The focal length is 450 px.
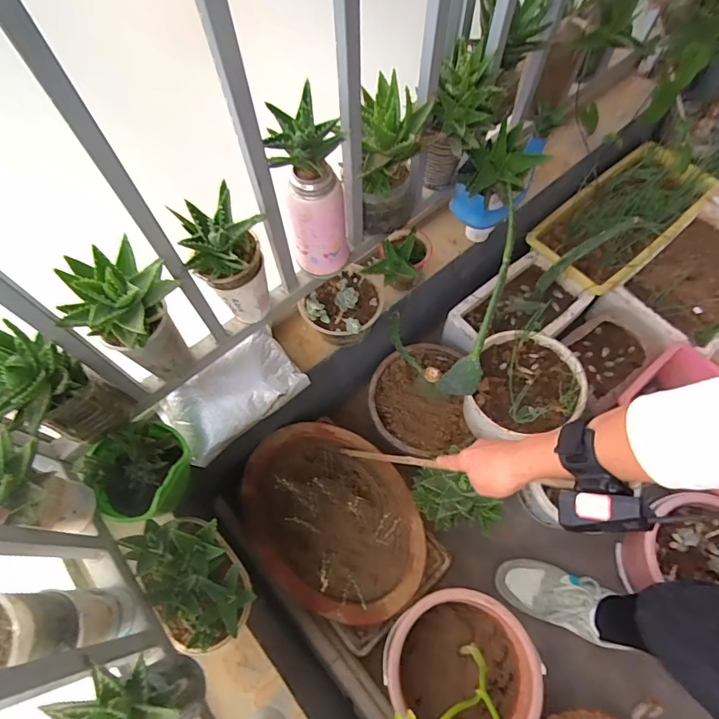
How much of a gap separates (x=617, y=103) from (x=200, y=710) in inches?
57.01

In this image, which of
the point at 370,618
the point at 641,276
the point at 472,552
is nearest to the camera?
the point at 370,618

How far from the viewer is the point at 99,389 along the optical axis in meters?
0.542

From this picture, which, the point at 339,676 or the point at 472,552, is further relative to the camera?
the point at 472,552

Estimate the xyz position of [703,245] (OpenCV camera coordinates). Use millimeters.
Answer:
(799, -266, 1039)

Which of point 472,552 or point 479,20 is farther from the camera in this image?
point 472,552

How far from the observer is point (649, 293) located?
100.3cm

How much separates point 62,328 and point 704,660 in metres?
0.760

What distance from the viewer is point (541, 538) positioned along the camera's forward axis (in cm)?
88.1

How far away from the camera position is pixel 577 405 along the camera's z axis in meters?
0.692

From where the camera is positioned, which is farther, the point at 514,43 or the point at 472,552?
the point at 472,552

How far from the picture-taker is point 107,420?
0.573 meters

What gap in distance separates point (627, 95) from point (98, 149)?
1.254 meters

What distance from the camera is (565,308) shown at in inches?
38.06

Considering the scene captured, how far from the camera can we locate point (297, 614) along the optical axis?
806mm

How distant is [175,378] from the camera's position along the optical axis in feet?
2.050

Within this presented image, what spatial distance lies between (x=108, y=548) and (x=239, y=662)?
0.239 metres

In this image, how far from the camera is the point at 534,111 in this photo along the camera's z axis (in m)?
0.835

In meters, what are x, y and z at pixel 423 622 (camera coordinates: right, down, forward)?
(0.101, 0.413, 0.701)

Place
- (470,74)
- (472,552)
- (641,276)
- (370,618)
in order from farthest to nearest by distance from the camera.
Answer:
(641,276) > (472,552) > (370,618) > (470,74)

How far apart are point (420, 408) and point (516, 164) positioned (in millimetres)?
465

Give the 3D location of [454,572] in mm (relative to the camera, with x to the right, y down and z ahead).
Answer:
(181, 405, 850)

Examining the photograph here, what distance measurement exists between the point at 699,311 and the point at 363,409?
30.33 inches
